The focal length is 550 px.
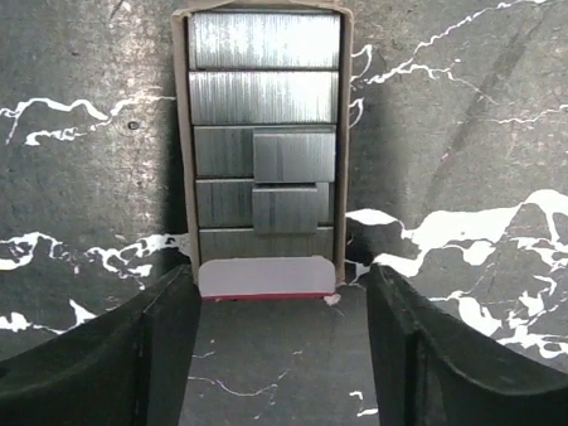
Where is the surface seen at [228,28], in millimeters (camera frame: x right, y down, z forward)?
(-12, -40, 119)

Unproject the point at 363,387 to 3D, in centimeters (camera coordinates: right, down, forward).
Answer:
(2.5, 5.4, 16.9)

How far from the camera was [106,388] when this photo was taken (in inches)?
3.09

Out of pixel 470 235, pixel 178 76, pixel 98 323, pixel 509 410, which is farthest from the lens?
pixel 470 235

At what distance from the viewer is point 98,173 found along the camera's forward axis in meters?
0.143

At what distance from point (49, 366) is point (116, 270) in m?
0.074

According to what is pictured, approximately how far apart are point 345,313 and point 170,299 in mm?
61

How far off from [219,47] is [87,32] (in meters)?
0.034

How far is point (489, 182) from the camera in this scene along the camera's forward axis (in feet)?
0.475

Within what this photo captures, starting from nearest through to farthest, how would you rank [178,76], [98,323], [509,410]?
[509,410]
[98,323]
[178,76]

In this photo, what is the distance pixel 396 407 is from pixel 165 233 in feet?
0.264

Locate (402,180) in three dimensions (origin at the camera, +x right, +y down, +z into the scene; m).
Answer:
(0.032, -0.009, 0.144)

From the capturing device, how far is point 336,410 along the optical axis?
0.563 ft

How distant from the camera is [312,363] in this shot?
0.542 feet

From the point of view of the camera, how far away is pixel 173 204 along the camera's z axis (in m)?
0.146

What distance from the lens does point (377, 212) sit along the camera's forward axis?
0.148 meters

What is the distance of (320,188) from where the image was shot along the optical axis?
0.132 metres

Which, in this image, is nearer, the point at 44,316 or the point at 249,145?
the point at 249,145

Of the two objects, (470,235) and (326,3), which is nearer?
(326,3)

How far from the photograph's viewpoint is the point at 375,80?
5.31 inches

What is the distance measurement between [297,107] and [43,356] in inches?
2.90

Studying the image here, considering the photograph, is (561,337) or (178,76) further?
(561,337)
